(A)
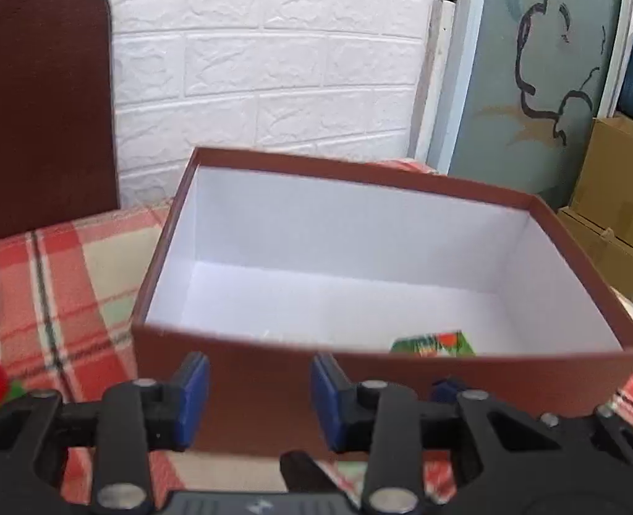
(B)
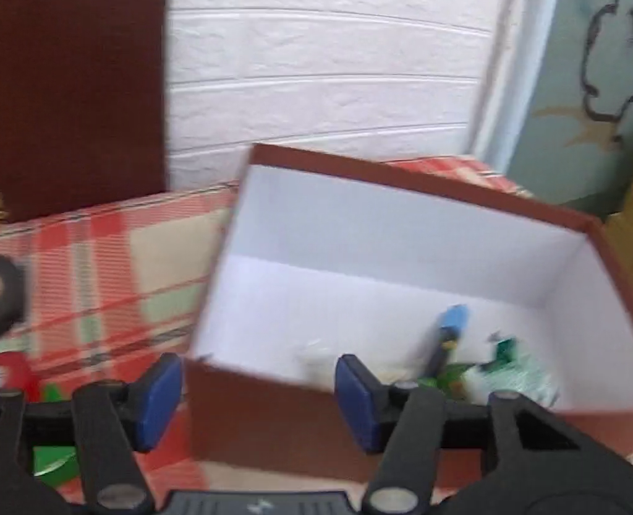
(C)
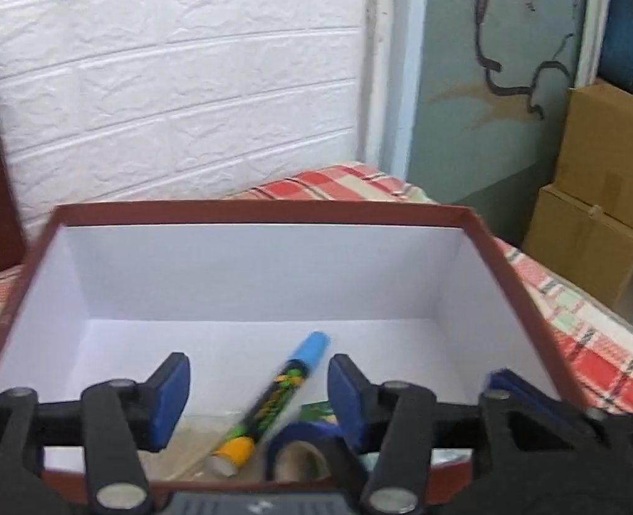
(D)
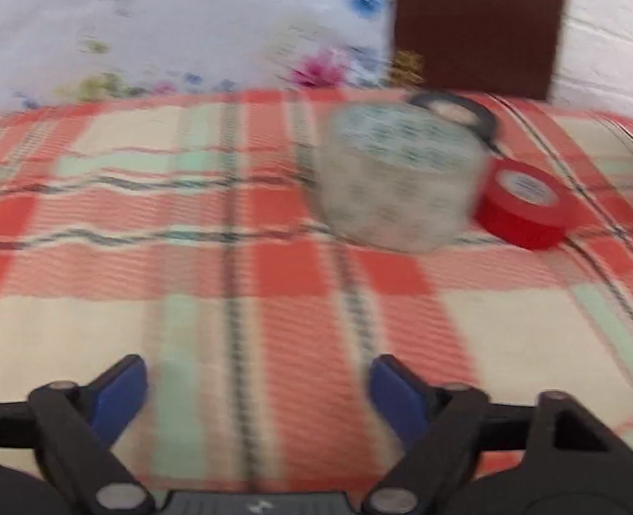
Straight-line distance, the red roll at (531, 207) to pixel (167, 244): 19.5 centimeters.
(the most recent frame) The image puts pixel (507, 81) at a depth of 43.6 centimeters.
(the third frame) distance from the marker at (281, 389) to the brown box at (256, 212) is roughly 11.4 centimeters
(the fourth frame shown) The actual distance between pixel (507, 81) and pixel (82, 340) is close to 45.9 centimeters.
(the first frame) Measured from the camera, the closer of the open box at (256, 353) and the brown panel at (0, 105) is the open box.
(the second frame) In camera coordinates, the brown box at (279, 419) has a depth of 19.4 centimeters.
